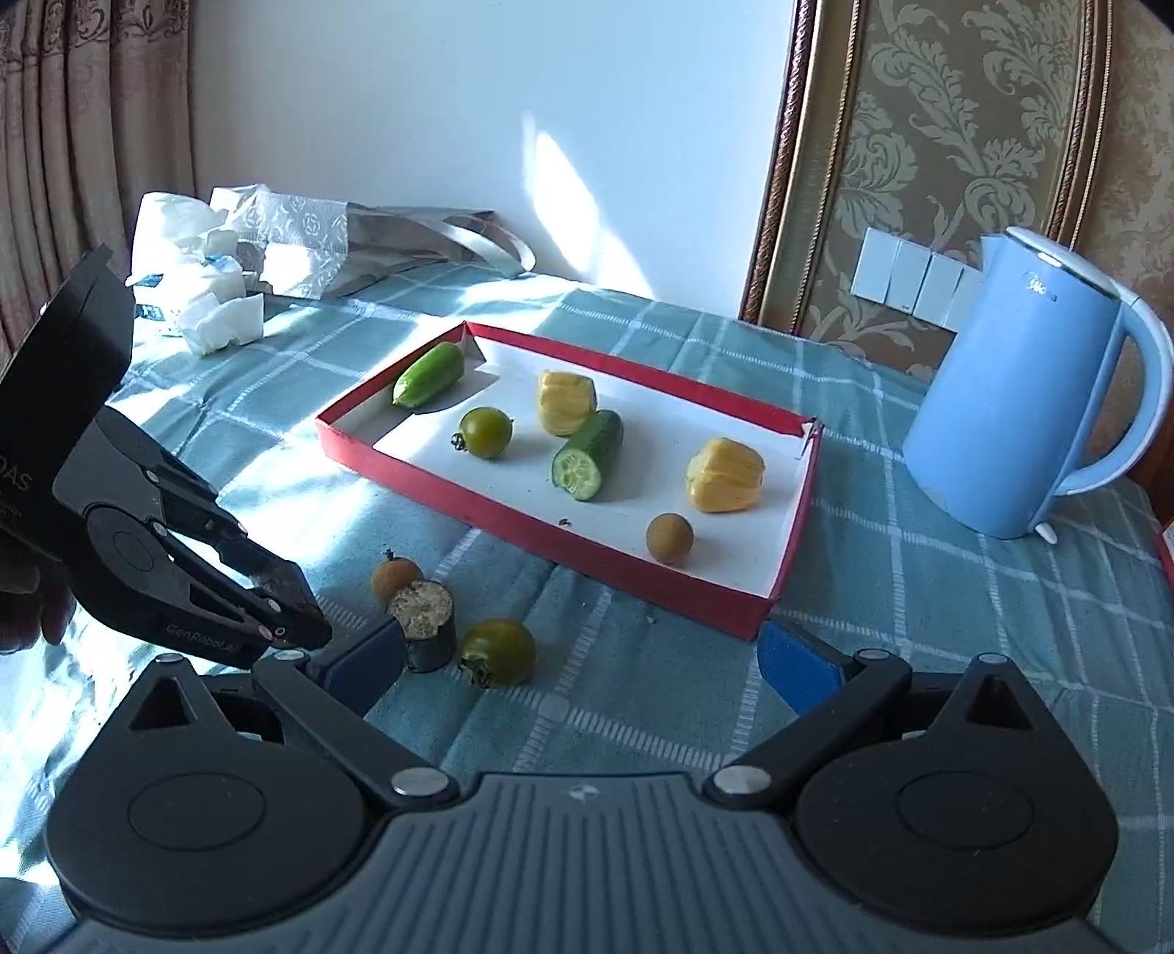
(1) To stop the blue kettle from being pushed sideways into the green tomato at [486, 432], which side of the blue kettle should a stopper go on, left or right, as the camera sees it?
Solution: left
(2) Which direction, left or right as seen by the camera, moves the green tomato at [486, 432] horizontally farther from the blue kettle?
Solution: left
